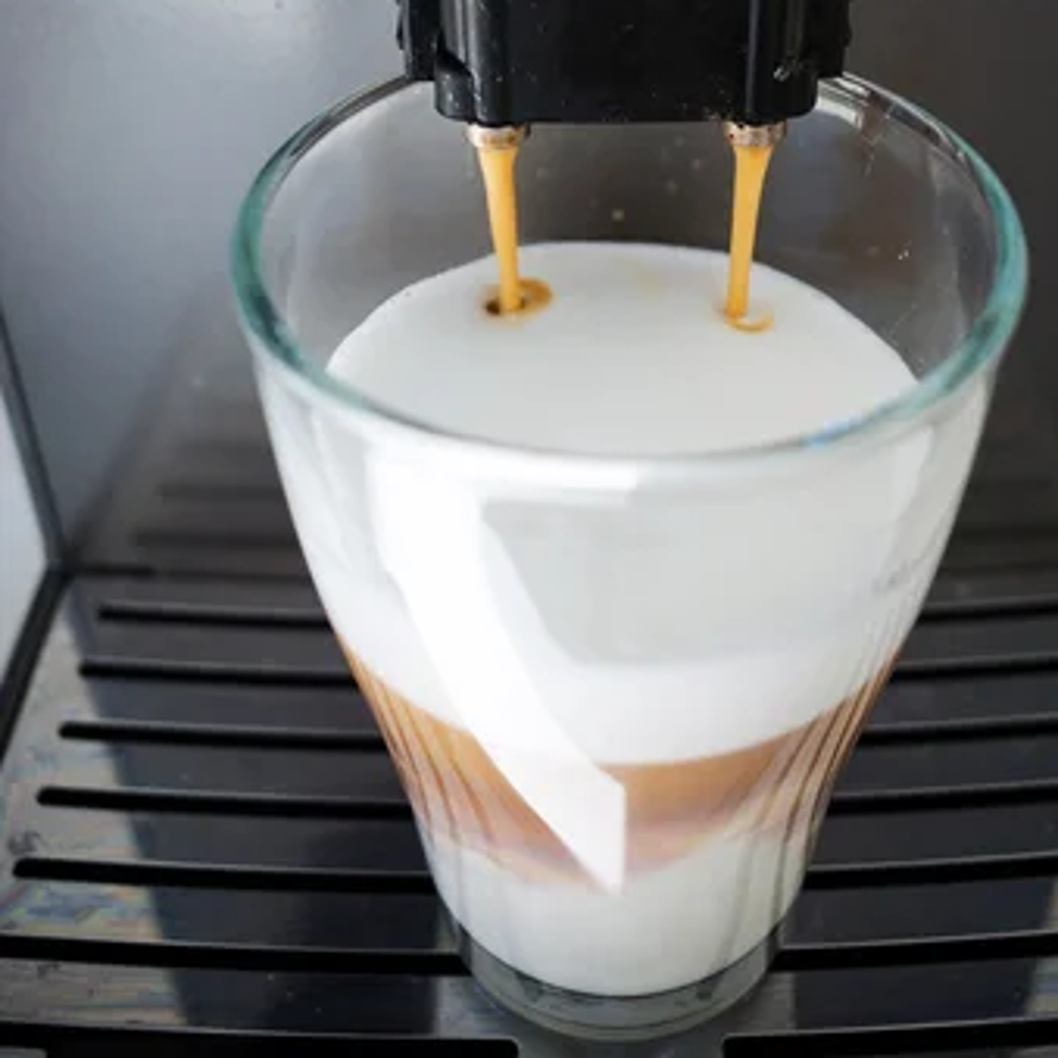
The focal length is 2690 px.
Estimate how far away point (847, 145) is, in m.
0.355
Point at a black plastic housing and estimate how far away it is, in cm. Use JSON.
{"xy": [650, 20], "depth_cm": 29.4}
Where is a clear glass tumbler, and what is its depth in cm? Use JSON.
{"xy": [628, 585], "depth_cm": 30.2}
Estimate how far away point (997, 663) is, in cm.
39.6
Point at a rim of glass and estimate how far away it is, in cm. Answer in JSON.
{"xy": [669, 469], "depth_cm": 29.0}
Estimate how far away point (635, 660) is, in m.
0.307
